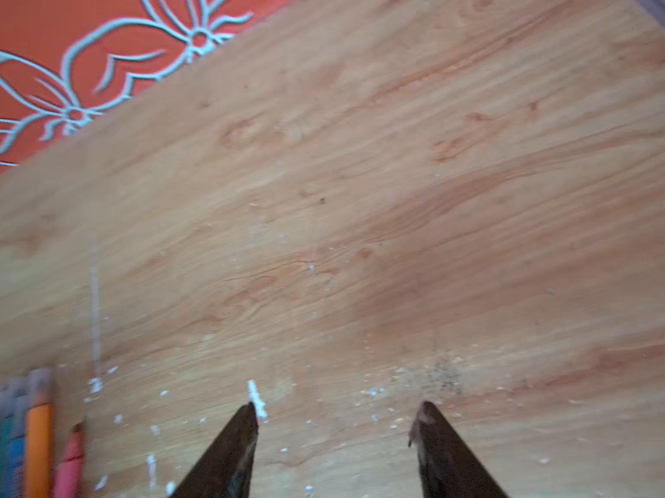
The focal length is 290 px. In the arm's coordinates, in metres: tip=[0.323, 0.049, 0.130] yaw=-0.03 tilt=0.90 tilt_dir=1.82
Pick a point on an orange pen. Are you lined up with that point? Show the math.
Orange pen: pixel (38, 419)
Going straight down, the gripper lands at: (390, 396)
Gap right in the image ≈ -0.325 m
Gap up in the image ≈ -0.022 m
Image right, in the arm's axes = (cos(yaw), sin(yaw)) = (cos(-0.03), sin(-0.03)) = (1.000, -0.030)
Image up, in the arm's axes = (-sin(yaw), cos(yaw)) = (0.030, 1.000)
Move = gap right × image right + gap up × image up = -0.325 × (1.000, -0.030) + (-0.022) × (0.030, 1.000) = (-0.326, -0.012) m
New position = tip + move = (0.323, 0.049) + (-0.326, -0.012) = (-0.003, 0.037) m
Distance to move = √((-0.326)² + (-0.012)²) = 0.326 m
Lined up (within 0.02 m)? 0.326 ≥ 0.02, so no
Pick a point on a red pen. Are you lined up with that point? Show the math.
Red pen: pixel (70, 472)
Going straight down, the gripper lands at: (390, 396)
Gap right in the image ≈ -0.281 m
Gap up in the image ≈ -0.059 m
Image right, in the arm's axes = (cos(yaw), sin(yaw)) = (cos(-0.03), sin(-0.03)) = (1.000, -0.030)
Image up, in the arm's axes = (-sin(yaw), cos(yaw)) = (0.030, 1.000)
Move = gap right × image right + gap up × image up = -0.281 × (1.000, -0.030) + (-0.059) × (0.030, 1.000) = (-0.283, -0.051) m
New position = tip + move = (0.323, 0.049) + (-0.283, -0.051) = (0.040, -0.002) m
Distance to move = √((-0.283)² + (-0.051)²) = 0.288 m
Lined up (within 0.02 m)? 0.288 ≥ 0.02, so no
